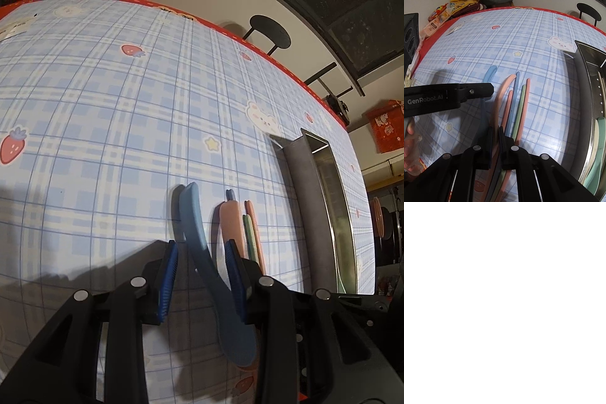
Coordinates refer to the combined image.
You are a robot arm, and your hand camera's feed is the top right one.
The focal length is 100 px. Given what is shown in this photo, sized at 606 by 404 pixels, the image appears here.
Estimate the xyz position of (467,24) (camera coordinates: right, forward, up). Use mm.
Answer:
(-145, 293, 318)

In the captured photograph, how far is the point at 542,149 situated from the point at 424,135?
9.65 inches

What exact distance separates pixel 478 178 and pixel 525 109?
130 mm

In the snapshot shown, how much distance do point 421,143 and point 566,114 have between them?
30.5 cm

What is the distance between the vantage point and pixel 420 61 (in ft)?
0.964

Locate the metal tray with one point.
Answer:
(591, 96)

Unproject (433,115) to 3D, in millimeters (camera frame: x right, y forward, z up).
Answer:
(-155, 173, -30)

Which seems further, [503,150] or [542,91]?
[542,91]

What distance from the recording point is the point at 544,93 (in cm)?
14.2

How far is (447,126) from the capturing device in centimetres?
15.6

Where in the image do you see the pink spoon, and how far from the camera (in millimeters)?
(503, 88), 144 millimeters

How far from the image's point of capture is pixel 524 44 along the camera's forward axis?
184 mm

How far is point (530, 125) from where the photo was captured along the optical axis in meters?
0.131

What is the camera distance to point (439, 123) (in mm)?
163

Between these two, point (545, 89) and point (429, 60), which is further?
point (429, 60)

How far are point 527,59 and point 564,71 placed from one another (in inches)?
2.87

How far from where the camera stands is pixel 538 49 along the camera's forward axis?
0.569 ft

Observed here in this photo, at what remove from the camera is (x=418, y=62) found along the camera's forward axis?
0.972ft

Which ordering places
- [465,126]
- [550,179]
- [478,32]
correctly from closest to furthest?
[550,179]
[465,126]
[478,32]
